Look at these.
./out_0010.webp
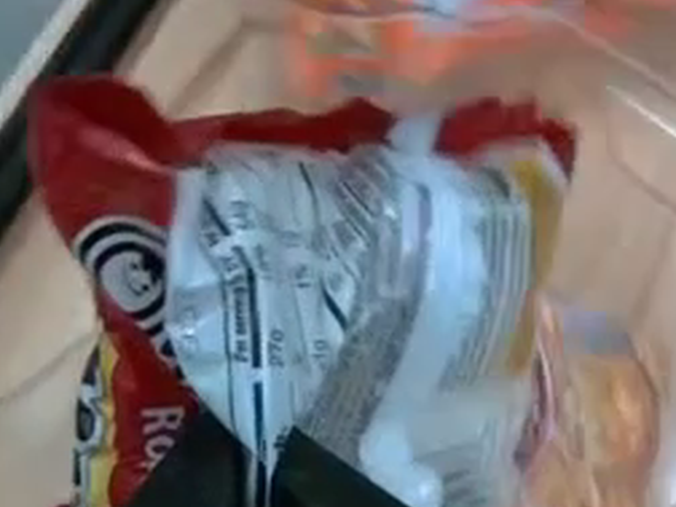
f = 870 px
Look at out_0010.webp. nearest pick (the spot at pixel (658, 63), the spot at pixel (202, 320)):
the spot at pixel (202, 320)
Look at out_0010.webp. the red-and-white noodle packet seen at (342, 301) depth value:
0.113 meters
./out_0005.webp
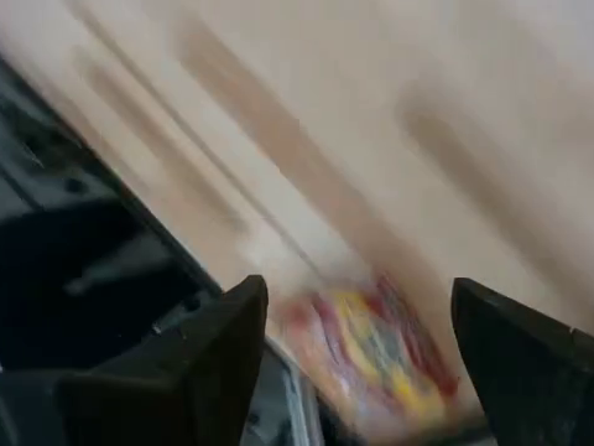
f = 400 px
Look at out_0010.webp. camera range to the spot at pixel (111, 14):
0.416 meters
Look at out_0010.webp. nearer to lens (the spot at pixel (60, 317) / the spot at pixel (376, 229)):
the spot at pixel (376, 229)
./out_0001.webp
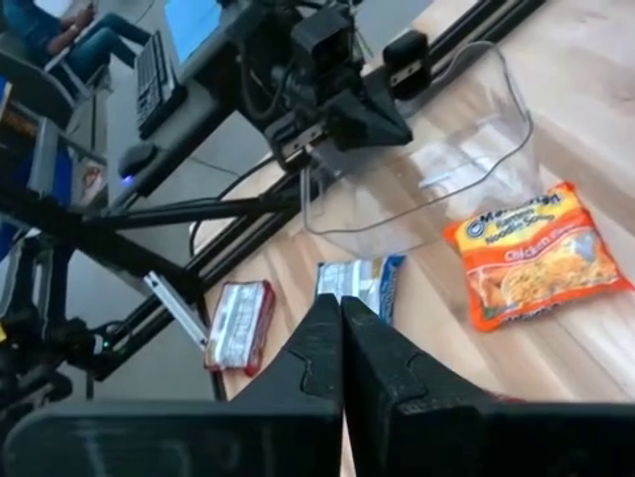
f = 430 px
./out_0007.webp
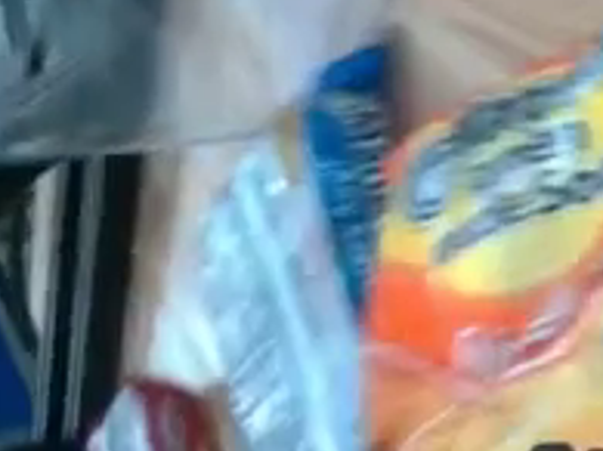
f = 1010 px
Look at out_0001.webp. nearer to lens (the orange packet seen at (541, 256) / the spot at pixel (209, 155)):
the orange packet seen at (541, 256)
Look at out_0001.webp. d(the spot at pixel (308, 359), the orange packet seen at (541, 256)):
0.392 meters
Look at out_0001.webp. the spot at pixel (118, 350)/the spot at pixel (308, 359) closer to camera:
the spot at pixel (308, 359)
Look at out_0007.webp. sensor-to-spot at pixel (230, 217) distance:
0.309 meters
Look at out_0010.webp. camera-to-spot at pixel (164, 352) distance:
0.105 meters
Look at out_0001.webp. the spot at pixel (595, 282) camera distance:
0.374 meters
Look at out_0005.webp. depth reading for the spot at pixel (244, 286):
0.099 meters
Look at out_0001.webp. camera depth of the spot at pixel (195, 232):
0.796 meters
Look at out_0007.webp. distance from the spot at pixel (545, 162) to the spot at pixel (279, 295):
0.125 meters
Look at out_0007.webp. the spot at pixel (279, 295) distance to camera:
0.287 meters
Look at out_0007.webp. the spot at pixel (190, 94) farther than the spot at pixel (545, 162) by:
0.245 meters
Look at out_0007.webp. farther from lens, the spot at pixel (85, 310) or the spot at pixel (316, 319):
the spot at pixel (85, 310)
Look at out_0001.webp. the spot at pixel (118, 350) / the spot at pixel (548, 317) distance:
0.690 meters
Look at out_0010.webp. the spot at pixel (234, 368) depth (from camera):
0.100 meters
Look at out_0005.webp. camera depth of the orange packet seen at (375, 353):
0.296 meters
